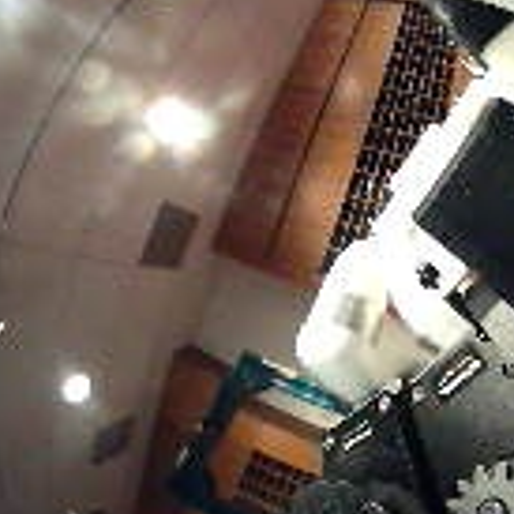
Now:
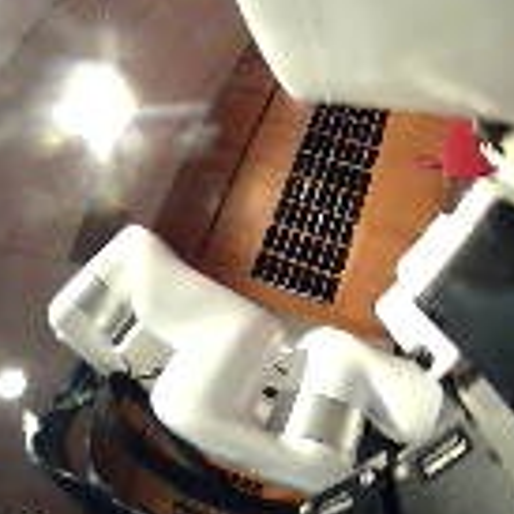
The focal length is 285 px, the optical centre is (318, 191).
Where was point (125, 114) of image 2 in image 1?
[187, 114]
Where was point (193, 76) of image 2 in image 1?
[252, 78]
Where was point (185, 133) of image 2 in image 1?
[246, 134]
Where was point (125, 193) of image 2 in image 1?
[191, 193]
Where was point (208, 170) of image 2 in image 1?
[270, 170]
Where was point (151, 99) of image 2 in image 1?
[212, 100]
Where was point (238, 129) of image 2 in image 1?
[297, 129]
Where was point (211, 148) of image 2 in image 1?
[273, 148]
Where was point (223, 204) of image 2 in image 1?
[288, 203]
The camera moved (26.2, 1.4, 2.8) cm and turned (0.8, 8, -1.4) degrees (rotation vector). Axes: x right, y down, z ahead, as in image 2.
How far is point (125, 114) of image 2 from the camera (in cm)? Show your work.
Match in image 1: (187, 114)
Lens distortion: too large to triangulate
Estimated depth ≈ 216.6 cm
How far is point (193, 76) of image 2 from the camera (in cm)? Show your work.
Match in image 1: (252, 78)
Lens distortion: too large to triangulate
Estimated depth ≈ 286.2 cm
